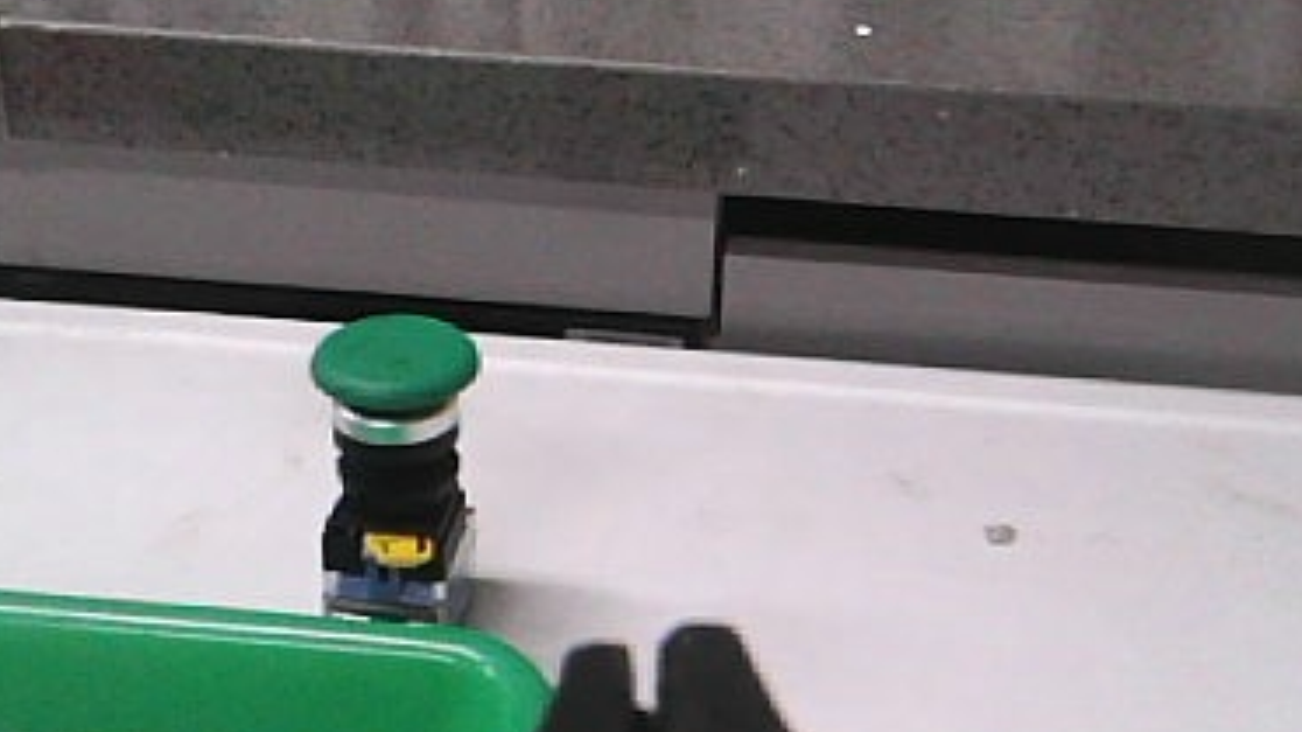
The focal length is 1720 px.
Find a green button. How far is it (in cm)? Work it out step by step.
Pixel: (393, 362)
Endpoints: (313, 366), (477, 366)
Apparent size = 477 - 313 = 164 px
Physical size: about 3.7 cm
Depth = focal length * physical size / apparent size = 1720 * 3.7 / 164 = 38.8 cm
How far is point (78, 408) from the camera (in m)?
0.518
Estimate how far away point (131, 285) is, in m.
0.583
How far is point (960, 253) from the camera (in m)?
0.542
